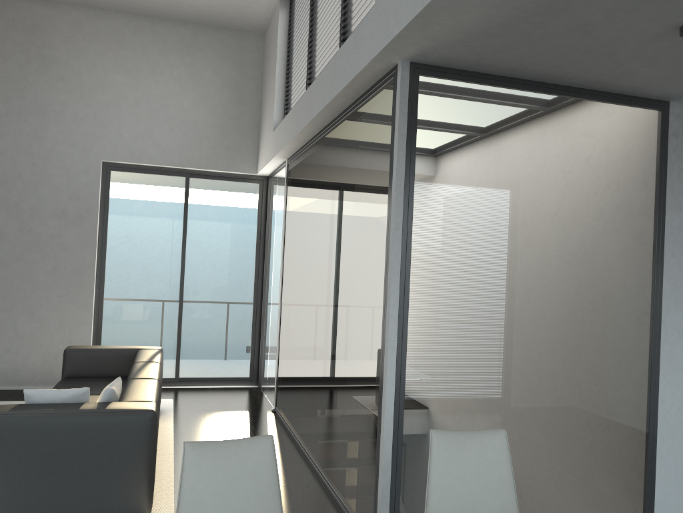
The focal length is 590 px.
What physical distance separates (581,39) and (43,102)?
618 centimetres

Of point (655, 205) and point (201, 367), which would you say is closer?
point (655, 205)

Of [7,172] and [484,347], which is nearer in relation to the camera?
[484,347]

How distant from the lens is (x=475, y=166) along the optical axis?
10.9 feet

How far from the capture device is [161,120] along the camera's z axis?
7.22 meters

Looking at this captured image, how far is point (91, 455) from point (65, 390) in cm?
46

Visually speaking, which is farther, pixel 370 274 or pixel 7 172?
pixel 7 172

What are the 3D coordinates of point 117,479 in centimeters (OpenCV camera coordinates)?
(-131, 130, 346)

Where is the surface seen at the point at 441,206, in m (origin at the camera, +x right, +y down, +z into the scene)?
(0.55, -0.27, 3.27)

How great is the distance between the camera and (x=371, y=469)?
3332mm

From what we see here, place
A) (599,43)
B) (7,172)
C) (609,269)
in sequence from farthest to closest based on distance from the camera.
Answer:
1. (7,172)
2. (609,269)
3. (599,43)

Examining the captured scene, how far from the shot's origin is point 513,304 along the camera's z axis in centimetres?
339

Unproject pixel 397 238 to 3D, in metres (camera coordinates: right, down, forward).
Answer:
(0.30, -0.10, 3.19)

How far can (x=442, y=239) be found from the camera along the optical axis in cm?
327

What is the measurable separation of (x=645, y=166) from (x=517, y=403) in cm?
167

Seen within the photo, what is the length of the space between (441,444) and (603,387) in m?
1.78

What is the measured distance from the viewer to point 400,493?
3193 millimetres

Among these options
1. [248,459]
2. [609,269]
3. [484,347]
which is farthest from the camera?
[609,269]

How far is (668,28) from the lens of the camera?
2.64 m

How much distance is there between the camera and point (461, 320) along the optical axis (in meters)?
3.30

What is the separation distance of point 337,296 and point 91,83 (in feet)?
15.3

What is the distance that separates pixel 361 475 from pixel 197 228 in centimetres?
469

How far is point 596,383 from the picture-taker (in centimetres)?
354
